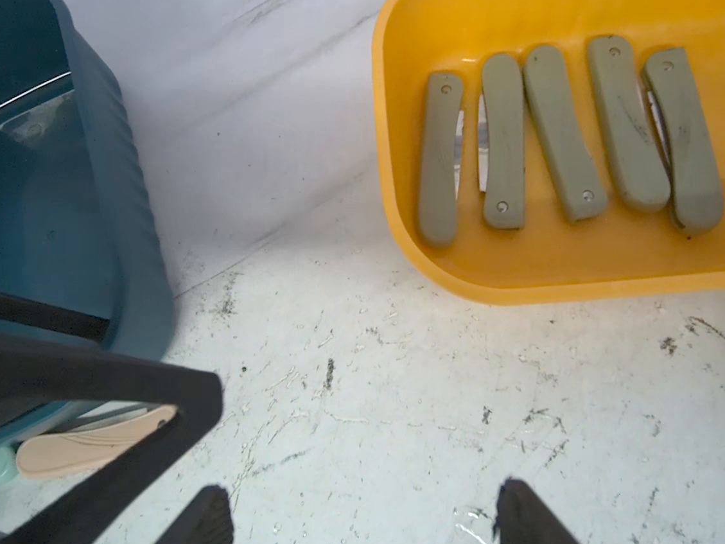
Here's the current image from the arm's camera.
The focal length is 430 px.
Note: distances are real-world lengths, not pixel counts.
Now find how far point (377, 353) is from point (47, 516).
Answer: Somewhere around 161 millimeters.
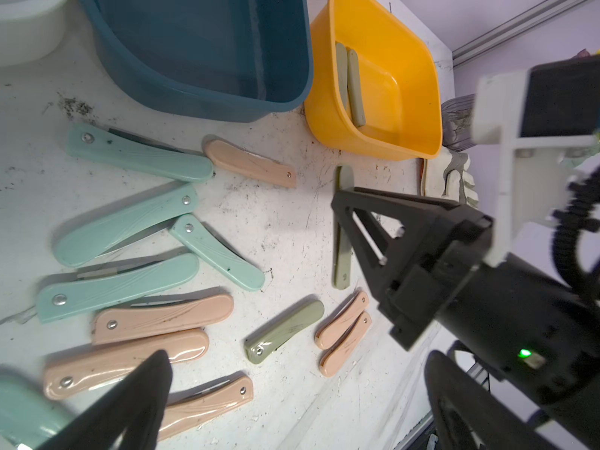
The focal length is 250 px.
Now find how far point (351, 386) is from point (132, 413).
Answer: Somewhere around 314 millimeters.
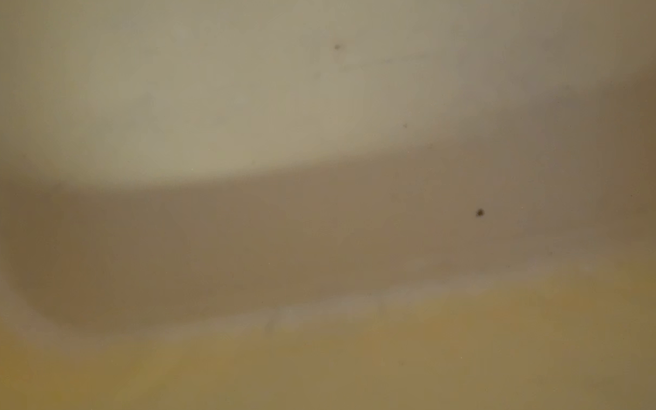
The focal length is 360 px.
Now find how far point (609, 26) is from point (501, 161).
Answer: Somewhere around 45 millimeters.
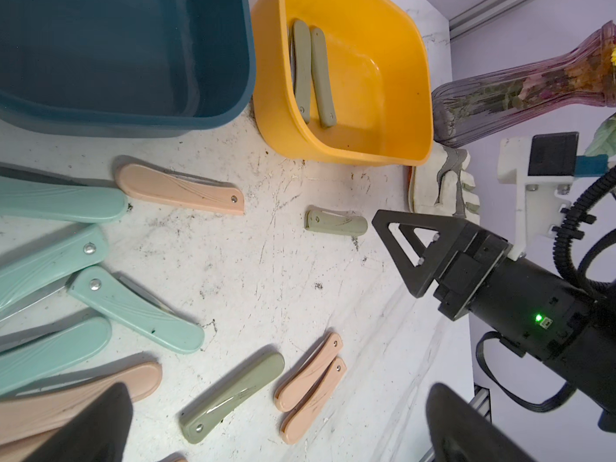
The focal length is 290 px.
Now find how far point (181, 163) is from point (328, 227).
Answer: Somewhere around 172 millimeters.
